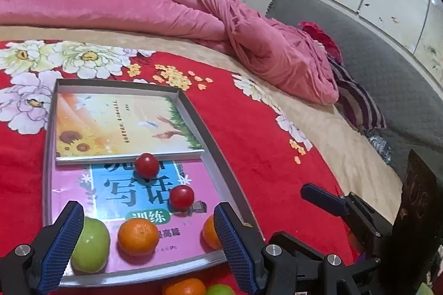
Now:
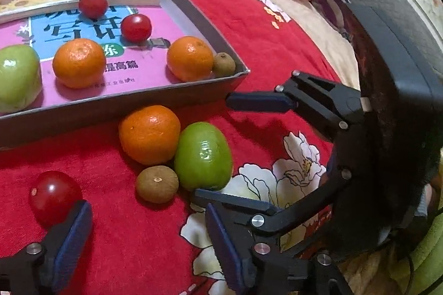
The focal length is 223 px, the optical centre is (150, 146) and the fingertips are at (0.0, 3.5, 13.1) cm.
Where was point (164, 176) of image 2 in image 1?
out of view
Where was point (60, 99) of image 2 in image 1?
[121, 263]
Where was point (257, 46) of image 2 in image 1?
[277, 192]
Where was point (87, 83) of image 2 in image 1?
[142, 254]
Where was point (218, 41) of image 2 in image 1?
[245, 208]
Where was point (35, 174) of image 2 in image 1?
out of view
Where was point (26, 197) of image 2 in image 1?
out of view
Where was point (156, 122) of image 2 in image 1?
[190, 293]
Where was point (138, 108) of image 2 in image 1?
[178, 280]
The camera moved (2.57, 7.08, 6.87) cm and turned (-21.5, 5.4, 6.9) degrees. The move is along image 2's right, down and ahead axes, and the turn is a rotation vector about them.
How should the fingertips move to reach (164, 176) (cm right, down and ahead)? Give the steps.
In image 1: out of view, so can't triangulate
Depth ≈ 13.7 cm
Right of the camera = (x - centre x) × depth / focal length = (164 - 150) × 13.7 / 223 = 0.9 cm
Down from the camera = (y - centre y) × depth / focal length = (176 - 146) × 13.7 / 223 = 1.8 cm
Offset = (right, down, depth) - fingertips = (0.9, 1.8, 13.7) - (0.0, 3.5, 13.1) = (0.9, -1.7, 0.6) cm
Between the fingers? maybe
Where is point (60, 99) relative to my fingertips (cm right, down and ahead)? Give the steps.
In image 1: (121, 263)
Lens distortion: too large to triangulate
Depth ≈ 14.9 cm
Right of the camera ≈ -6.5 cm
Down from the camera ≈ -3.4 cm
Offset = (right, down, depth) - fingertips = (-6.5, -3.4, 14.9) - (0.0, 3.5, 13.1) = (-6.5, -6.9, 1.8) cm
Between the fingers? no
